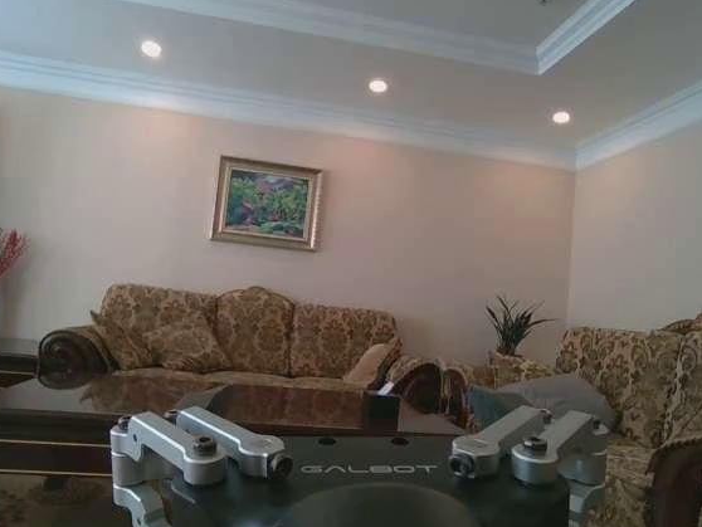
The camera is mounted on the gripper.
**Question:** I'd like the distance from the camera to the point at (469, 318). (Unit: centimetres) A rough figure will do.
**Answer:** roughly 403 cm

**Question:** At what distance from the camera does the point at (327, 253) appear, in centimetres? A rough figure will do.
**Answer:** roughly 384 cm

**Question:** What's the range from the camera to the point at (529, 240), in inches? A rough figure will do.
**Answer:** roughly 166 in

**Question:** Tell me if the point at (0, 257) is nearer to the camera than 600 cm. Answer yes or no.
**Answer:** yes

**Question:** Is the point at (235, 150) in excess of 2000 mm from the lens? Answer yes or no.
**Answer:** yes

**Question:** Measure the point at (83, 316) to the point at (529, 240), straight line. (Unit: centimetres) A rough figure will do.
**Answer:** roughly 354 cm

